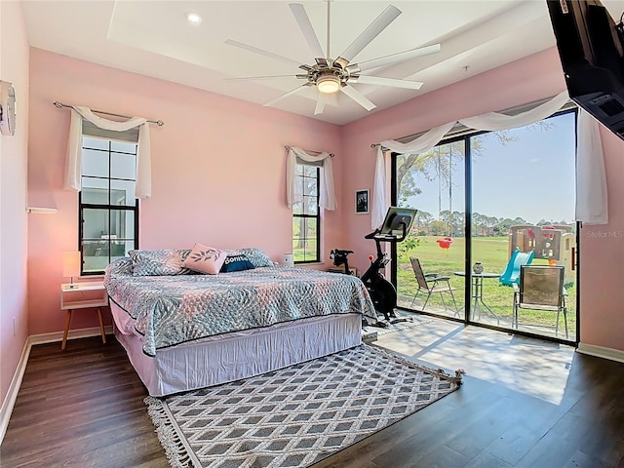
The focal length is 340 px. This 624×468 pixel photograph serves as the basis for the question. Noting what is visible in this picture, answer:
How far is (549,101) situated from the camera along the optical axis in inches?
140

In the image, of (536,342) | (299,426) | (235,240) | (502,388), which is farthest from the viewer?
(235,240)

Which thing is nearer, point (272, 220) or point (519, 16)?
point (519, 16)

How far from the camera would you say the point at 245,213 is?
204 inches

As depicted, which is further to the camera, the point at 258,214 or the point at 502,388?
the point at 258,214

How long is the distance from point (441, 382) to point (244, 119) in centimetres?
430

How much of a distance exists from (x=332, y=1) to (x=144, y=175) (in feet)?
9.30

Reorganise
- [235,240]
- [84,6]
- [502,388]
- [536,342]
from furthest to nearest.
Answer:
[235,240], [536,342], [84,6], [502,388]

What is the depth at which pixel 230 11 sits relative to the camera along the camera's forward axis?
327 centimetres

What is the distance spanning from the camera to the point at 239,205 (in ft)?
16.8

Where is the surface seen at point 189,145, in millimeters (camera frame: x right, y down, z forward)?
(-1656, -1194, 4668)

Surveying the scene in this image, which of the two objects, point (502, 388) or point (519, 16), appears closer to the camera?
point (502, 388)

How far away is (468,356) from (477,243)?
5.68ft

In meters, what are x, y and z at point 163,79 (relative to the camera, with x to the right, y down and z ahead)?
(-1.92, -1.99, 4.45)

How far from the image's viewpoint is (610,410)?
2.25m

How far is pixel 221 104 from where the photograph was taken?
495 cm

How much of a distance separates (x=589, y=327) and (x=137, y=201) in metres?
5.21

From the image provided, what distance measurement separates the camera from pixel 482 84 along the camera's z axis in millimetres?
4281

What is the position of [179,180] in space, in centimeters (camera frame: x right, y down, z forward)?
(-175, -71, 458)

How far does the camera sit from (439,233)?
4.99 metres

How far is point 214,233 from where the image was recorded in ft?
16.0

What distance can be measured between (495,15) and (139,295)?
410 centimetres

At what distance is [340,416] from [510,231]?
10.5 feet
